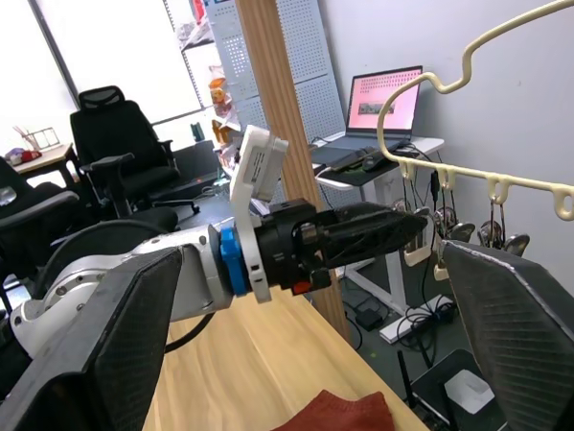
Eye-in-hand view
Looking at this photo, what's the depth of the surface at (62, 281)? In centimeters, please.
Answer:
24.9 centimeters
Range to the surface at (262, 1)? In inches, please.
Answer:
18.5 inches
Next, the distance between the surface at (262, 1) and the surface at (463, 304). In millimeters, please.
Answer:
482 millimeters
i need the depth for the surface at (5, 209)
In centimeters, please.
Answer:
158.5 centimeters
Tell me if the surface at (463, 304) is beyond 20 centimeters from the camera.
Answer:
nope
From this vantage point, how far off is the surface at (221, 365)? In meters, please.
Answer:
0.483 meters
